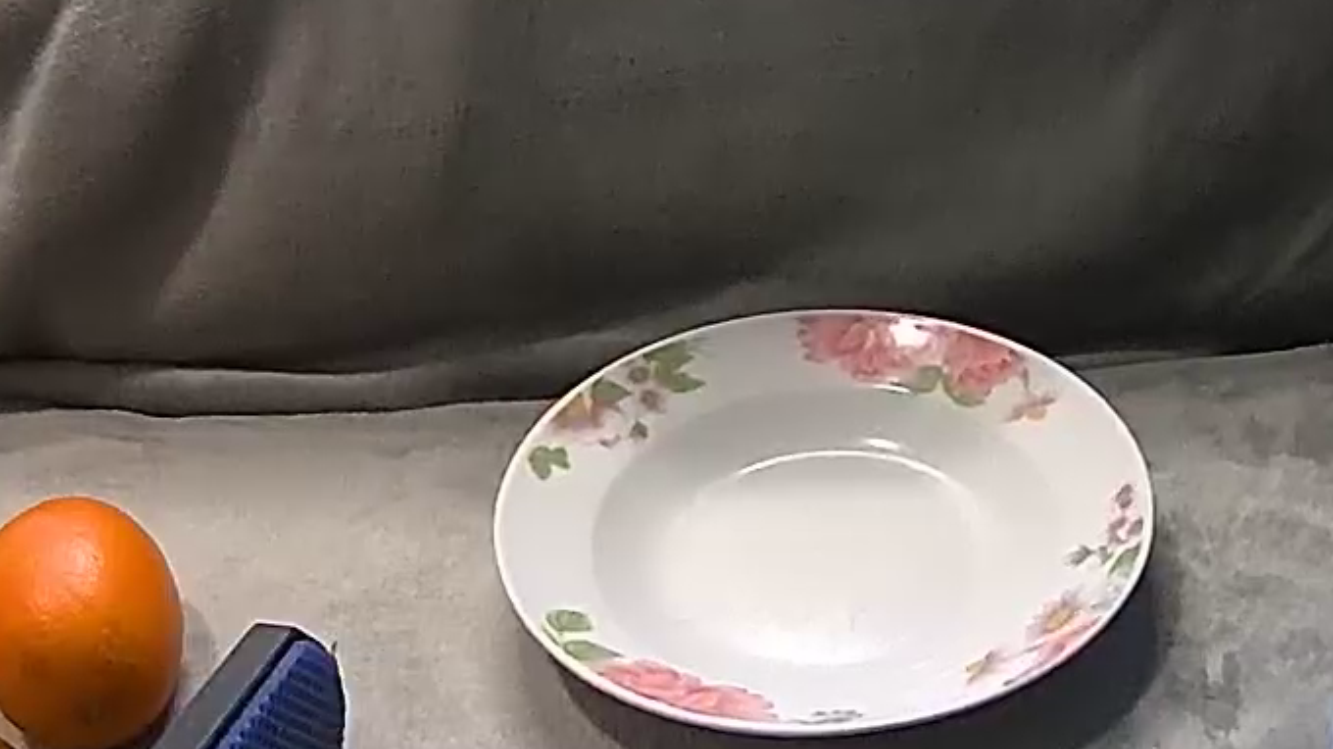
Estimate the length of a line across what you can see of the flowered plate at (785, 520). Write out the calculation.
Real span ~ 17.7 cm
Edge pixels: (497, 544), (1148, 502)
Span in the image = sqrt((1148 - 497)**2 + (544 - 502)**2) = 652 px
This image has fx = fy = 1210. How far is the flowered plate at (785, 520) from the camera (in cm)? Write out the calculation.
Distance from the camera = focal length * real span / span in the image = 1210 * 17.7 / 652 = 32.8 cm
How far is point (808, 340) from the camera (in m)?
0.399
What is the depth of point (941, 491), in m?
0.360
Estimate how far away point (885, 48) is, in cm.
37.8
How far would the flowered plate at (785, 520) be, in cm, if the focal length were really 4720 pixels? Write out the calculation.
Distance from the camera = focal length * real span / span in the image = 4720 * 17.7 / 652 = 128.1 cm
